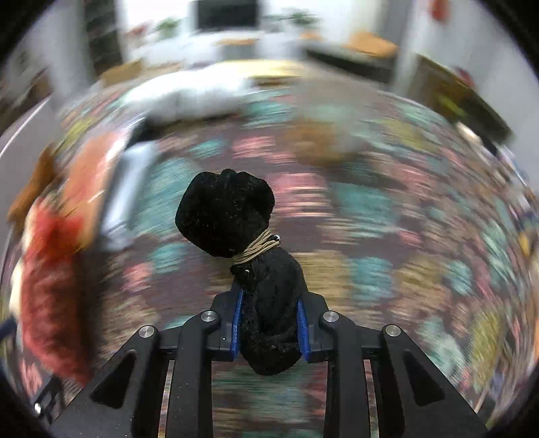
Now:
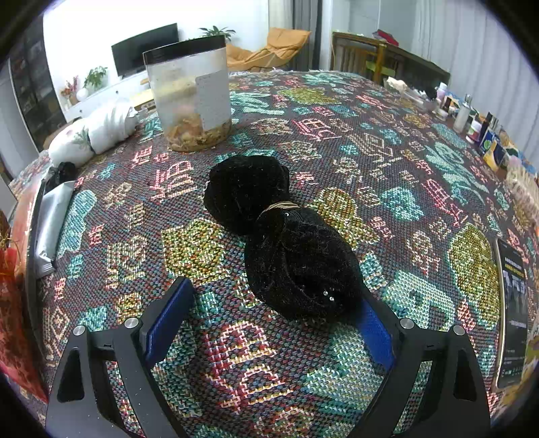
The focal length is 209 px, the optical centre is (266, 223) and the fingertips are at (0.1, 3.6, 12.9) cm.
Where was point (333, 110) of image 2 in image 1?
[429, 162]
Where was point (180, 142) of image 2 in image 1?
[302, 148]
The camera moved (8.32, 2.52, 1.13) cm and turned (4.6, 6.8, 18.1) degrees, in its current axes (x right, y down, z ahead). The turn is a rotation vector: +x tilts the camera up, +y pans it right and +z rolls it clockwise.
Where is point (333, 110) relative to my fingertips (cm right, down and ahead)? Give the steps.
In image 1: (429, 162)
Lens distortion: too large to triangulate
Depth ≈ 26.9 cm
Right of the camera ≈ 10.1 cm
Down from the camera ≈ -17.1 cm
From the fingertips = (right, down, depth) - fingertips = (10.1, -17.1, 26.9) - (0.1, 3.6, 12.9) = (10.0, -20.7, 14.0) cm
Between the fingers? no
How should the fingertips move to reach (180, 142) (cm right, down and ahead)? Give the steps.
In image 1: (302, 148)
Lens distortion: too large to triangulate
Depth ≈ 19.8 cm
Right of the camera ≈ -9.3 cm
Down from the camera ≈ -8.7 cm
From the fingertips = (right, down, depth) - fingertips = (-9.3, -8.7, 19.8) - (0.1, 3.6, 12.9) = (-9.4, -12.3, 6.9) cm
Between the fingers? no
